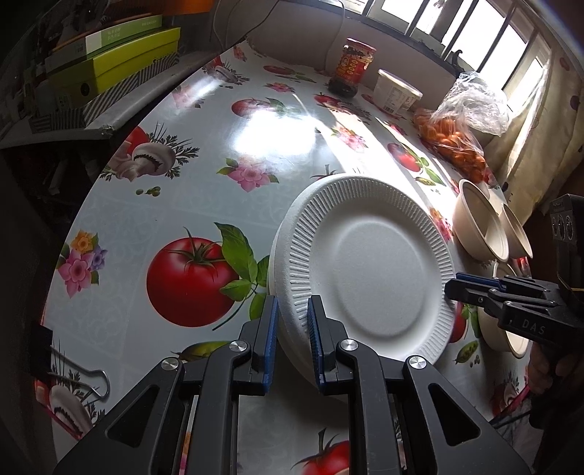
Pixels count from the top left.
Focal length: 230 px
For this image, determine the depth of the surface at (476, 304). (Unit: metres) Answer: 0.132 m.
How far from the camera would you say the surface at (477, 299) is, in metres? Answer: Roughly 0.131 m from the viewpoint.
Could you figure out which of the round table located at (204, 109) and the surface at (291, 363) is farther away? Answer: That would be the round table located at (204, 109).
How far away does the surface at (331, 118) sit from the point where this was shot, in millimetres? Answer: That's 313 mm.
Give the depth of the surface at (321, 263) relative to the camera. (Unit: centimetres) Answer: The surface at (321, 263) sits about 14.8 cm away.
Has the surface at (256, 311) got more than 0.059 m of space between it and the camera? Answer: yes
